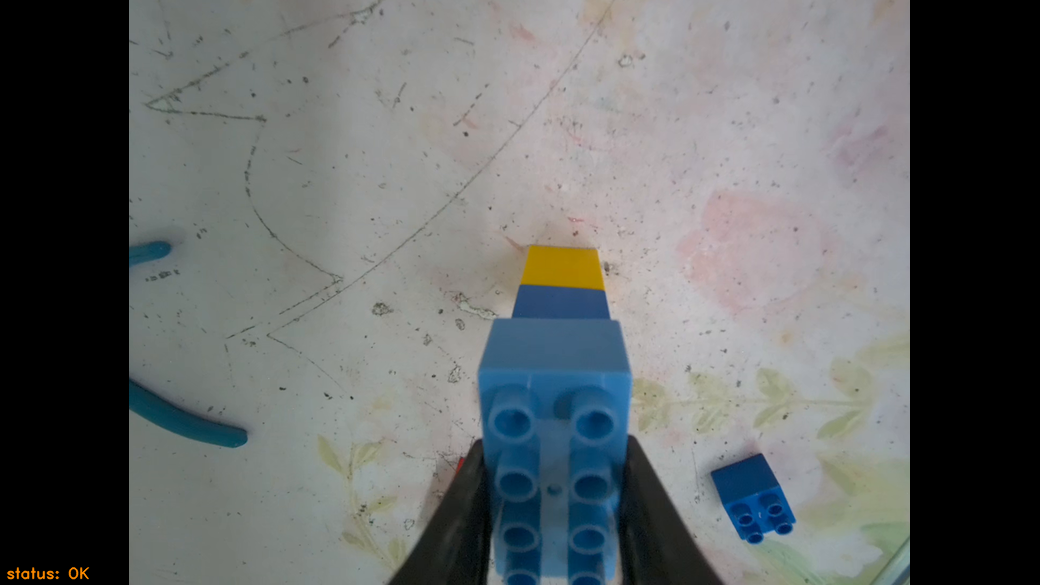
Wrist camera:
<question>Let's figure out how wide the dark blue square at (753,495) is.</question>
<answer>around 3.1 centimetres</answer>
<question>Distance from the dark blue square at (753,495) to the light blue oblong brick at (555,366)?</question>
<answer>around 18.9 centimetres</answer>
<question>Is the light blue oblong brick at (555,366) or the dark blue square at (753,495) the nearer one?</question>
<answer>the light blue oblong brick</answer>
